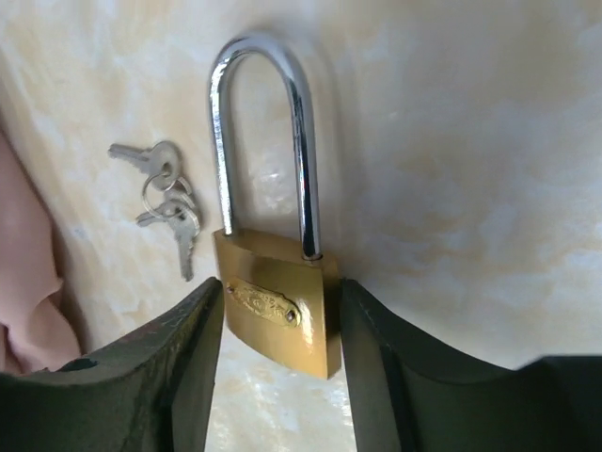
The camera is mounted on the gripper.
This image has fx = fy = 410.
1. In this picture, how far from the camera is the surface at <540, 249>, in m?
0.117m
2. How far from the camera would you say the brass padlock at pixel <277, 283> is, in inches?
5.7in
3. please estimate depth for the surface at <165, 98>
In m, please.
0.161m
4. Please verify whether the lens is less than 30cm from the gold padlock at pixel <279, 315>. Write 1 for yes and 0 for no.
1
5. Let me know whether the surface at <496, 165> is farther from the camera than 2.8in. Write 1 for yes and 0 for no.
1
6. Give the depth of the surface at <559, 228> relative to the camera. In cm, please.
11.2cm
